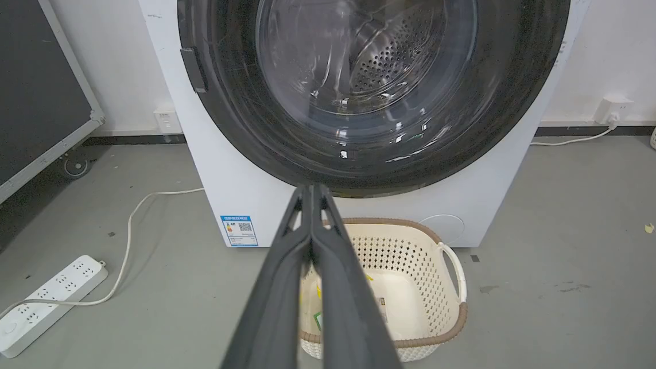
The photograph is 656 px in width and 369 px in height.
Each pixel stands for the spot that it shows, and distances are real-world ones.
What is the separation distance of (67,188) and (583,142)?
1.95 metres

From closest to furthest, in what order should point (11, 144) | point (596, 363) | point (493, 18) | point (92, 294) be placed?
point (493, 18) → point (596, 363) → point (92, 294) → point (11, 144)

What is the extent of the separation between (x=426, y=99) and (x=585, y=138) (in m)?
1.02

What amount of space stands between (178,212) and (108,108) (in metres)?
0.62

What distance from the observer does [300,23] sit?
40.2cm

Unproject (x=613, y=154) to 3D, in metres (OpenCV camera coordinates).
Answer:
(1.030, -0.109, 0.994)

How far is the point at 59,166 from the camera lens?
95.2cm

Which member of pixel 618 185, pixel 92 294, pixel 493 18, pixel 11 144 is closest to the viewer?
pixel 493 18

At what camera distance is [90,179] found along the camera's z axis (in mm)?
1007

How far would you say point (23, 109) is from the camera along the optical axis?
748mm

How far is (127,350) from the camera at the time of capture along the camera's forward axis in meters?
0.54

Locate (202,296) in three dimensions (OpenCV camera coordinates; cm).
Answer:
(-28.8, 25.6, 62.9)

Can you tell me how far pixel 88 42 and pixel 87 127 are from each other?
11.73 inches

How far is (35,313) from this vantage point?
1.874 ft

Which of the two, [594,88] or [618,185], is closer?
[618,185]

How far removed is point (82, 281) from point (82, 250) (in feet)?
0.51

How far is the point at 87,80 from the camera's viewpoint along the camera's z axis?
0.98m

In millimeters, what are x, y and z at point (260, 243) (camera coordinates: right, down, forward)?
(-166, 142, 673)

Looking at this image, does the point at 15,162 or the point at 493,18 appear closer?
the point at 493,18

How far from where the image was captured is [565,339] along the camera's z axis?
542mm

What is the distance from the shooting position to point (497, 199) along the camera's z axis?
22.47 inches

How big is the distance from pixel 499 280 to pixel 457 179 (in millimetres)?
289

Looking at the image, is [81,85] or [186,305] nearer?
[186,305]
